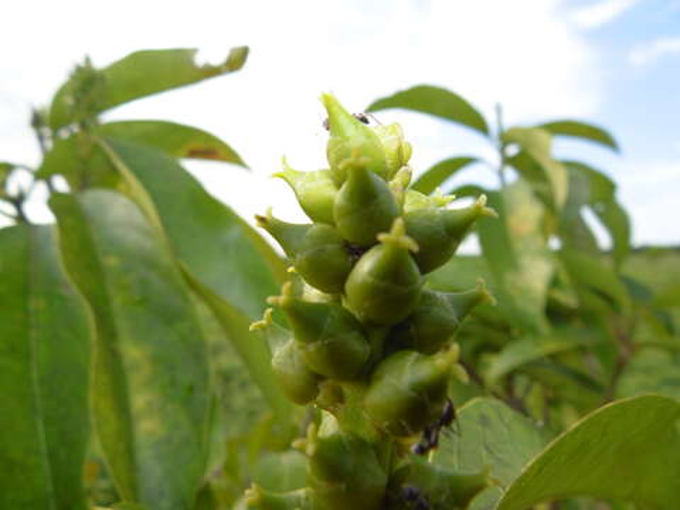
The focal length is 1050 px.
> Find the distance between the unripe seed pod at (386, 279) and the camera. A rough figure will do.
0.10 metres
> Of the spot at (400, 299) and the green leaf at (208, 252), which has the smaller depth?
the spot at (400, 299)
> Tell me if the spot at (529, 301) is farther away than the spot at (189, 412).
yep
